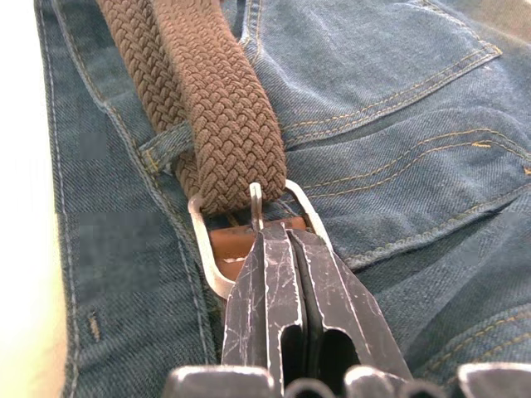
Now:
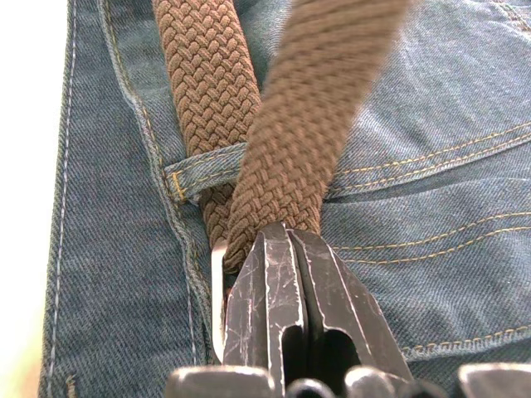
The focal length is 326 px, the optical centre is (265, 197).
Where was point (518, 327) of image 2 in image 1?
[458, 216]
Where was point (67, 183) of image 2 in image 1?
[63, 179]
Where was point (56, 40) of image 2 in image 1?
[33, 78]
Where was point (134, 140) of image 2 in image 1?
[112, 136]
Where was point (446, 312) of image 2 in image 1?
[397, 218]
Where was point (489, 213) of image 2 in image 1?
[419, 139]
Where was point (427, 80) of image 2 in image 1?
[352, 55]
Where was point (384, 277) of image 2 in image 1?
[343, 203]
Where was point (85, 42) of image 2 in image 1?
[59, 71]
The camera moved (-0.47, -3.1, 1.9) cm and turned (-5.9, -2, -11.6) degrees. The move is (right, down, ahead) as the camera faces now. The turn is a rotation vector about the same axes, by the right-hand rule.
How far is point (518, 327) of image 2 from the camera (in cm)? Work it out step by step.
Same point in image 1: (458, 216)
Lens distortion: too large to triangulate
Depth ≈ 9.8 cm
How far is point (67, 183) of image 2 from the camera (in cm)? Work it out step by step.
Same point in image 1: (63, 179)
Lens distortion: small
Corrected for the turn = (63, 179) rotated by (5.9, 2, 11.6) degrees = (86, 107)
Disparity in y = 107 - 183 = -76 px
Pixels from centre = 107 - 197 = -90 px
Depth = (focal length · move down - pixels from centre · move ahead) / disparity = (326 · (-3.1) - (-90) · 1.9) / (-76) = (-1010.6 - (-171)) / (-76) = -839.6 / (-76) = 11.0 cm
